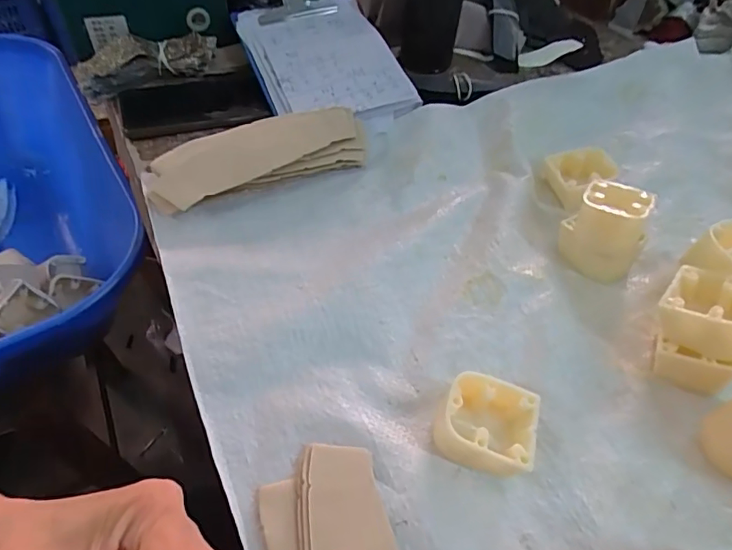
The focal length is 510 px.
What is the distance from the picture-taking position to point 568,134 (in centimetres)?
55.6

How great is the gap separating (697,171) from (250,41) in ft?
1.62

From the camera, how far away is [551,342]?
14.70 inches

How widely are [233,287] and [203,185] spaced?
3.90 inches

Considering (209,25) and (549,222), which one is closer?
(549,222)

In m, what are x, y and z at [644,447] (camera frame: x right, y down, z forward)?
(0.181, 0.112, 0.332)

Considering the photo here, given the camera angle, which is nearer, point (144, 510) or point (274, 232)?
point (144, 510)

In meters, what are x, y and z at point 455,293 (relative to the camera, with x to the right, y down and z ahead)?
(0.069, 0.014, 0.395)

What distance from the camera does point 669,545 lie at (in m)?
0.29

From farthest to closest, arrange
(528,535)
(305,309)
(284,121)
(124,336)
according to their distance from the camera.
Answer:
(124,336)
(284,121)
(305,309)
(528,535)

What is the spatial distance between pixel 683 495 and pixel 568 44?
0.56 meters

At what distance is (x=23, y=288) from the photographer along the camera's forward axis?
49.9cm

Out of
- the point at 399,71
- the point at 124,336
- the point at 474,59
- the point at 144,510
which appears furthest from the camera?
the point at 124,336

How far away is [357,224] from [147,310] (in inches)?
34.44

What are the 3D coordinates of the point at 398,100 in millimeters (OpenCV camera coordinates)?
(34, -182, 535)

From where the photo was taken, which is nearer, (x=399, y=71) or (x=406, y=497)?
(x=406, y=497)

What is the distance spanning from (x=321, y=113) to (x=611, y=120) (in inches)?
13.13

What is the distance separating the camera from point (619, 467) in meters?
0.32

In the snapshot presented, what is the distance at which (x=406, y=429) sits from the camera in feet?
1.09

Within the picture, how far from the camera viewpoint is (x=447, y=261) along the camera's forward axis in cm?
42.1

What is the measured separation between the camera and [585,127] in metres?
0.57

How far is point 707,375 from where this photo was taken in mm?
350

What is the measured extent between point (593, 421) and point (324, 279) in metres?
0.21
